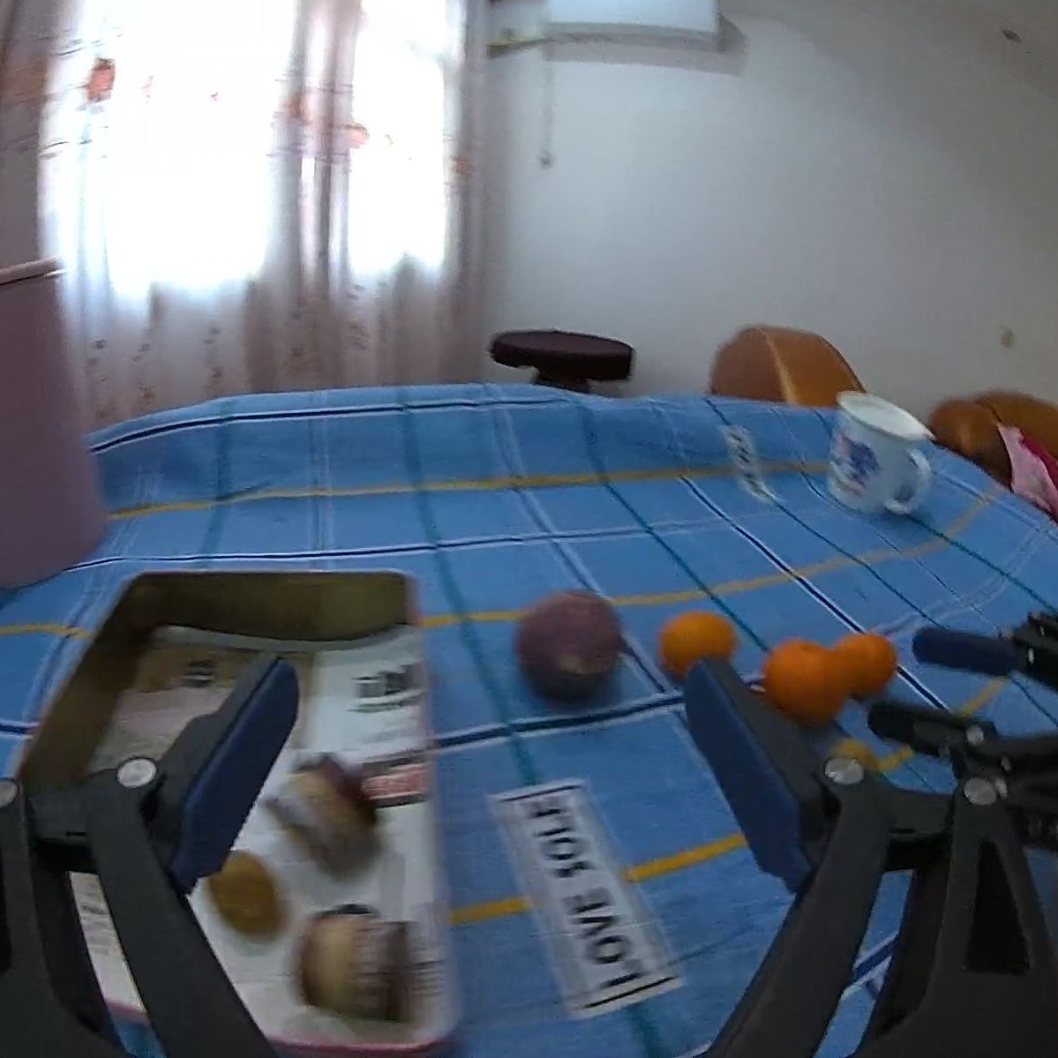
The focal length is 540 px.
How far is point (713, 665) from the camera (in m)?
0.102
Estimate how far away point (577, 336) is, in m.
2.319
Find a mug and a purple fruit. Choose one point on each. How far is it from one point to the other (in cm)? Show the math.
Mug: at (879, 470), depth: about 41.2 cm
Purple fruit: at (570, 634), depth: about 22.2 cm
Gap across the image: about 34.8 cm
Depth gap = 41.2 - 22.2 = 19.0 cm
Total distance = sqrt(gap across the image^2 + depth gap^2) = sqrt(34.8^2 + 19.0^2) = 39.6 cm
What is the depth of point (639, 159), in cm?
206.0
